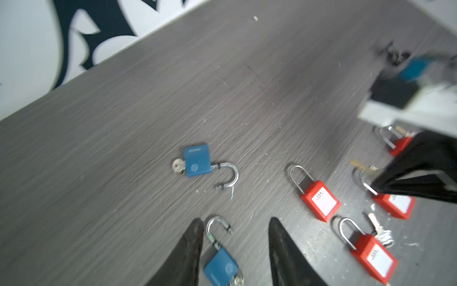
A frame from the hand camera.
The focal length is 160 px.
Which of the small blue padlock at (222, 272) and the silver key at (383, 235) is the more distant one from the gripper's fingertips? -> the silver key
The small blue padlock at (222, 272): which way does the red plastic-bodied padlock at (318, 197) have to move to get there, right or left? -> left
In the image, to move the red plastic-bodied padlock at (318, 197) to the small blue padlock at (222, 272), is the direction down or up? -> down
